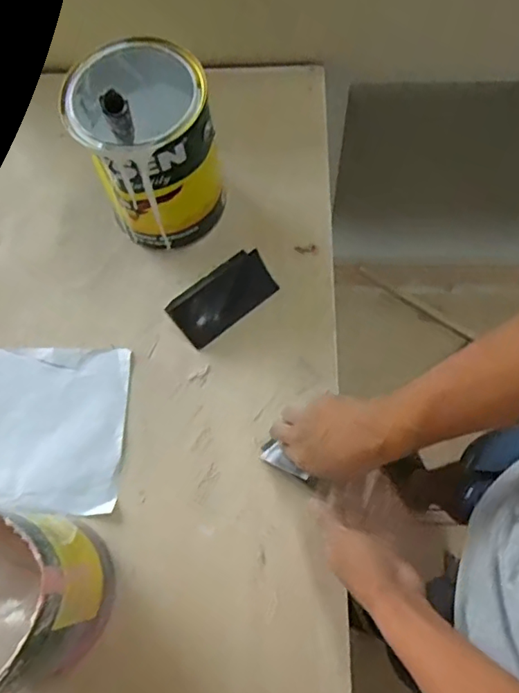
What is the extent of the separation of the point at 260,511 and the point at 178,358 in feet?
0.725

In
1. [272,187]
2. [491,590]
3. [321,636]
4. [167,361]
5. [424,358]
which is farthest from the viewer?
[424,358]

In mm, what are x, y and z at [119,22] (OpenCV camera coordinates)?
(-216, -498, 831)

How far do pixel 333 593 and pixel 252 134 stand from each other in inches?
25.12

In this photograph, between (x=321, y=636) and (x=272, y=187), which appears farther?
(x=272, y=187)

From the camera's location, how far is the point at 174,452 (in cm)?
66.3

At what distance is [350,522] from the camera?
600 millimetres

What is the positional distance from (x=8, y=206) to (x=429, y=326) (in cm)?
109.4

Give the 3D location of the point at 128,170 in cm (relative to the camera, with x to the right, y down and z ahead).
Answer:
(-14.5, -19.5, 59.9)

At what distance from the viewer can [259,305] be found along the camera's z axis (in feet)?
2.398

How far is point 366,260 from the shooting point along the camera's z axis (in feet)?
4.953

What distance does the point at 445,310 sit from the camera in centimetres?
146.8

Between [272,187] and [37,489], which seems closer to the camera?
[37,489]

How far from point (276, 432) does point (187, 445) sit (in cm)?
12.6

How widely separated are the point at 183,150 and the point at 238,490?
1.308 feet

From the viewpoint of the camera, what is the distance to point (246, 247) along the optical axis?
0.763 metres

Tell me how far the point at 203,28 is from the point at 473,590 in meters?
0.883

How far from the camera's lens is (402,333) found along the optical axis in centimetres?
151.8

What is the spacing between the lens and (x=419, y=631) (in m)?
0.449

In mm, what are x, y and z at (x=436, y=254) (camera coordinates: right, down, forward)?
(484, -251, 1478)

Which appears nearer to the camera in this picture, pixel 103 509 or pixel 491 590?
pixel 491 590

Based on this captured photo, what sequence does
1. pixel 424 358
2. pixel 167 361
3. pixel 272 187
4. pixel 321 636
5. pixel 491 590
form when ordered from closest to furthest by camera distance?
pixel 491 590, pixel 321 636, pixel 167 361, pixel 272 187, pixel 424 358

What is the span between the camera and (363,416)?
20.21 inches
